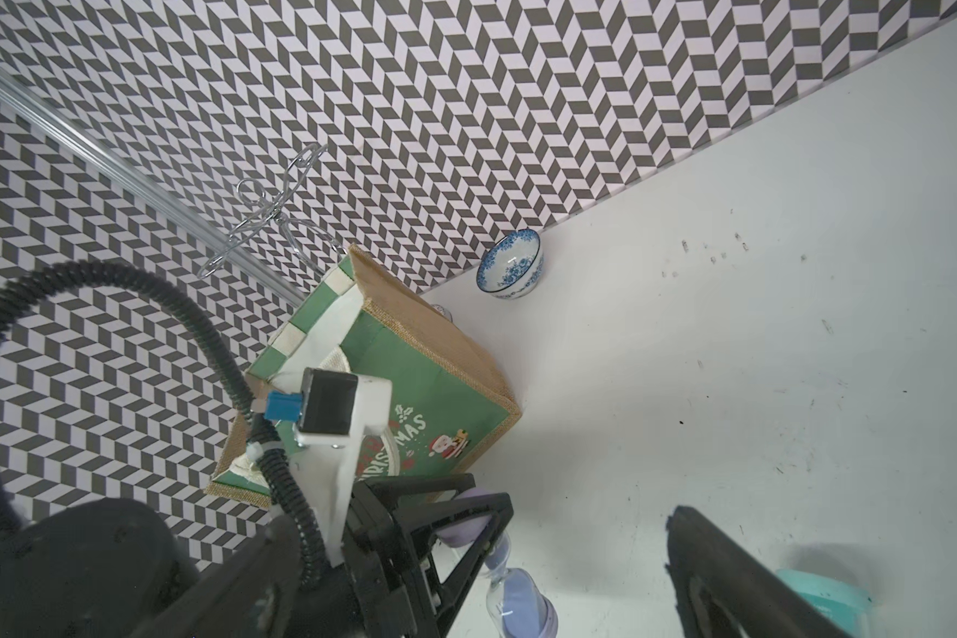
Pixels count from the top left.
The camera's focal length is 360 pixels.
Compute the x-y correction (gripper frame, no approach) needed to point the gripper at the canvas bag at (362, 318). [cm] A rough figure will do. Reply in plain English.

The alignment correction needed for the canvas bag at (362, 318) in the tool frame is 9 centimetres to the left and 6 centimetres down.

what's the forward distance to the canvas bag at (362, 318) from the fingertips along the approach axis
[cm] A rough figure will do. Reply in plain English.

The forward offset of the canvas bag from the gripper's fingertips along the approach axis is 25 centimetres.

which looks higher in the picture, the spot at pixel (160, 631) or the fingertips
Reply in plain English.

In the picture, the fingertips appear higher than the spot at pixel (160, 631).

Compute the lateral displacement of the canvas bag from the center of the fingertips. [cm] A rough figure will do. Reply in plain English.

I need to move sideways to line up with the canvas bag, and the move is 9 centimetres to the left.

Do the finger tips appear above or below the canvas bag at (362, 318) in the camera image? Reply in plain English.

In the camera image, the finger tips are below the canvas bag at (362, 318).

